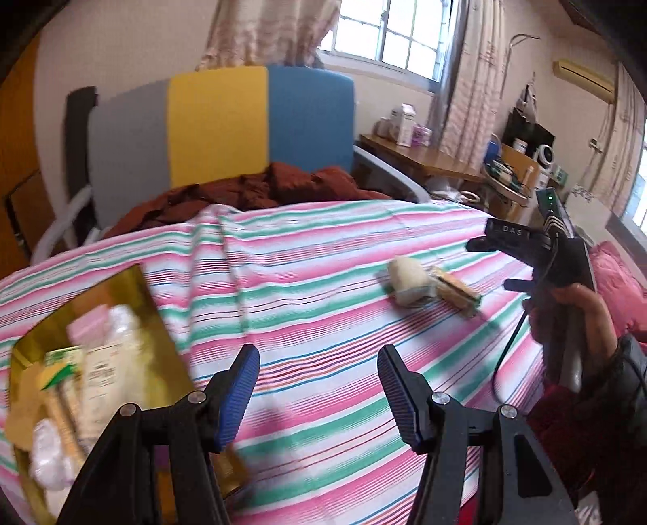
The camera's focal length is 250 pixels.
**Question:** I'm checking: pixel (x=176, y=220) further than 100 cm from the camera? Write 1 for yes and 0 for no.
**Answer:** 0

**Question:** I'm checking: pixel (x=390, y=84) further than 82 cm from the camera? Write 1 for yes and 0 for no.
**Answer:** 1

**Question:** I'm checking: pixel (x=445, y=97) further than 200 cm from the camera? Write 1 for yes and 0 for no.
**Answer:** 0

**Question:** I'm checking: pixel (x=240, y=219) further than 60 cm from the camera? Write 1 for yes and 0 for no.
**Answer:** 0

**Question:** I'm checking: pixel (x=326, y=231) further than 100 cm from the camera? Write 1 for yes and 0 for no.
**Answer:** 0

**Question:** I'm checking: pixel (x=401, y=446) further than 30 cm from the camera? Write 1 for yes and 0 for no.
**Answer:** 0

